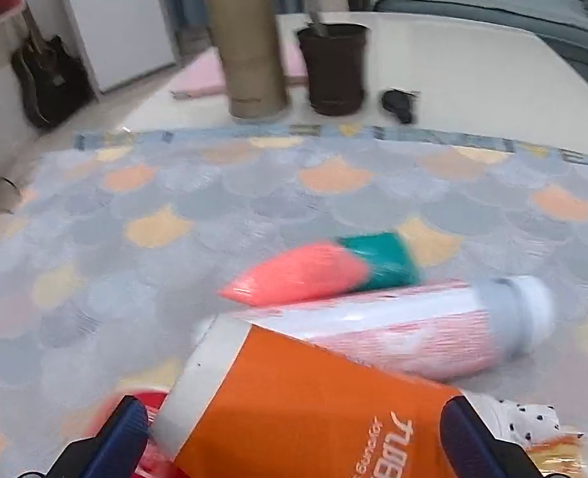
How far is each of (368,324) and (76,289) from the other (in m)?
0.220

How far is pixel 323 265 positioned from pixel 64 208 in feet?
0.969

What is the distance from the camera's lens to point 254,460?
9.5cm

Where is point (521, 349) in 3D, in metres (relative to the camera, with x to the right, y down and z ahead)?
(0.109, 0.050, 0.163)

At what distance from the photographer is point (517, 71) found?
517 mm

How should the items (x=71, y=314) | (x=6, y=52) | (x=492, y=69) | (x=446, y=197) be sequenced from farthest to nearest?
(x=6, y=52), (x=492, y=69), (x=446, y=197), (x=71, y=314)

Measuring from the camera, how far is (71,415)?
0.625ft

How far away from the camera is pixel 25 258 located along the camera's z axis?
30.7 centimetres

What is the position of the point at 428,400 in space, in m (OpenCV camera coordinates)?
(0.042, 0.048, 0.110)

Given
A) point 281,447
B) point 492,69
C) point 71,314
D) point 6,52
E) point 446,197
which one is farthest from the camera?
point 6,52

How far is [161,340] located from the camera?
22.5cm

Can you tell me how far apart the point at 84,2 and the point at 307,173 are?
193.2 cm

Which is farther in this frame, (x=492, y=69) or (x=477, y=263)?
(x=492, y=69)

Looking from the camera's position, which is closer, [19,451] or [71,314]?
[19,451]

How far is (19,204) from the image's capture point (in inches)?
15.26

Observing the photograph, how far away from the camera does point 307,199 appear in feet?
0.999

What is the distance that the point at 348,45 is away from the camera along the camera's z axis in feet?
1.204

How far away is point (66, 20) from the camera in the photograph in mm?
1608

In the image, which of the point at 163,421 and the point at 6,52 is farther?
the point at 6,52

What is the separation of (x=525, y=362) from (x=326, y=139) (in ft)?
0.866

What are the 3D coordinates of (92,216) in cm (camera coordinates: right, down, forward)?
(-18.3, -2.6, 33.3)

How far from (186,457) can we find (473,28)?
930 mm

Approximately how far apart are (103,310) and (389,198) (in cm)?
22.2
